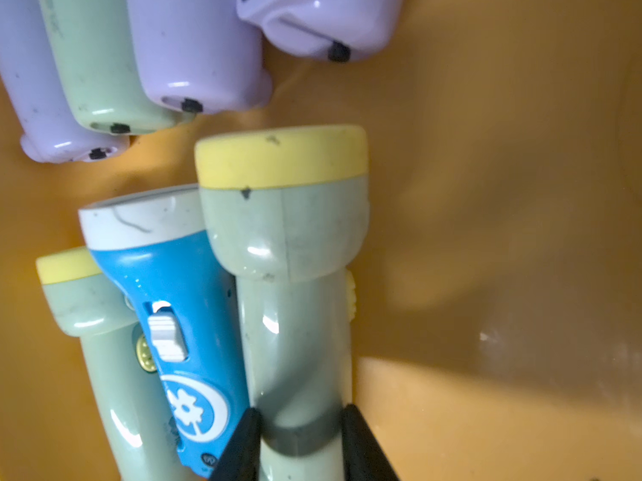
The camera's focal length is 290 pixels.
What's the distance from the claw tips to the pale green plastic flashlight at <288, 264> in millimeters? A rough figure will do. approximately 57mm
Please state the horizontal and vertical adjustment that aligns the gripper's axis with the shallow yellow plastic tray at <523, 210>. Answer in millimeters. 65mm right / 61mm up
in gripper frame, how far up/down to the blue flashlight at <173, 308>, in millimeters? 33mm up
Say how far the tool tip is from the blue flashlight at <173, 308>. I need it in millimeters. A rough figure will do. approximately 52mm
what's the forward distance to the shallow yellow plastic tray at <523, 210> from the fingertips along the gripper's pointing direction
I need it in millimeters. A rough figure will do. approximately 17mm
